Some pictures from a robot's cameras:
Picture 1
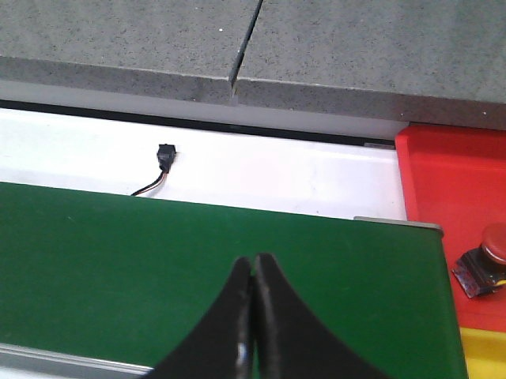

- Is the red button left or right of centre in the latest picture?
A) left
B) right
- B)
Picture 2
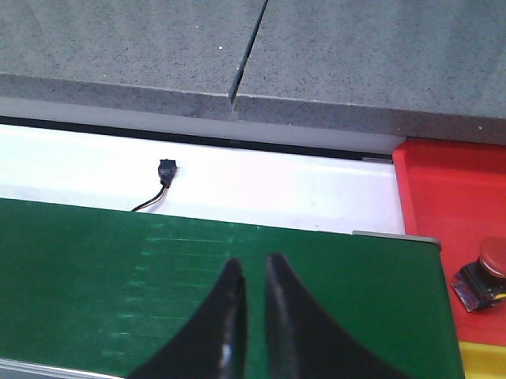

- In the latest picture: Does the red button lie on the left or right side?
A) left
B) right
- B)
